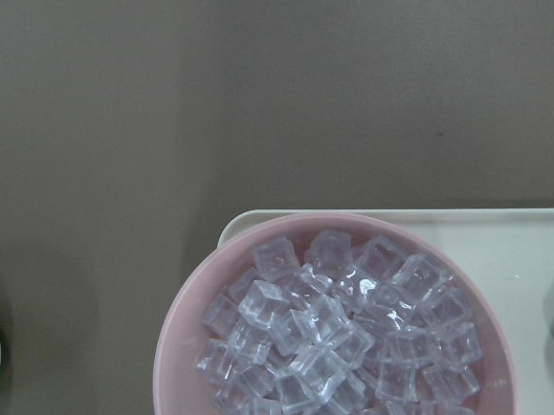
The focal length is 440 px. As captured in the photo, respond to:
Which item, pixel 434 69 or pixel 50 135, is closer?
pixel 434 69

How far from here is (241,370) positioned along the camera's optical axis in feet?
0.957

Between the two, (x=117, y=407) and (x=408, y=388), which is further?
(x=117, y=407)

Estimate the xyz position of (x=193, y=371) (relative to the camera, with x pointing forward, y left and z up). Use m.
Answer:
(0.295, 0.055, -0.108)

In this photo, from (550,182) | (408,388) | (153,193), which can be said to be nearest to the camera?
(408,388)

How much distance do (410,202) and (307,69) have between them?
13.2cm

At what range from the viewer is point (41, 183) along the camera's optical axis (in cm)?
39.4

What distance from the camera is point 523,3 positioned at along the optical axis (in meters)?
0.319

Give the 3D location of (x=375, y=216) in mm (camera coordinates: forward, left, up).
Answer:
(334, -75, -7)

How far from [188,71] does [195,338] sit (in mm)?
215

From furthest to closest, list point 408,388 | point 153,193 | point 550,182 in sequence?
point 153,193 > point 550,182 > point 408,388

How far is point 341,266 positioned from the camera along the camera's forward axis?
278 millimetres

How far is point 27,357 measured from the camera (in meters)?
0.392

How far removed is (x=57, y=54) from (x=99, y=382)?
0.941 feet

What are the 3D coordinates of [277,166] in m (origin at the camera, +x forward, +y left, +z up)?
(0.354, 0.000, 0.033)

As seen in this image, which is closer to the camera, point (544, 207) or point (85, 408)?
point (544, 207)

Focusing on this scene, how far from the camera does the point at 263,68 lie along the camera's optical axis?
14.07 inches

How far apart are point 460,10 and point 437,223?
6.39 inches

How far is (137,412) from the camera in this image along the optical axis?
37.2 centimetres

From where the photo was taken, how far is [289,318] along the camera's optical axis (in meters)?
0.275

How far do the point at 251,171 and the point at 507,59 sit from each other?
8.30 inches

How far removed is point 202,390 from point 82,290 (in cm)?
15.3

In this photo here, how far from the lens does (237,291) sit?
0.294 m
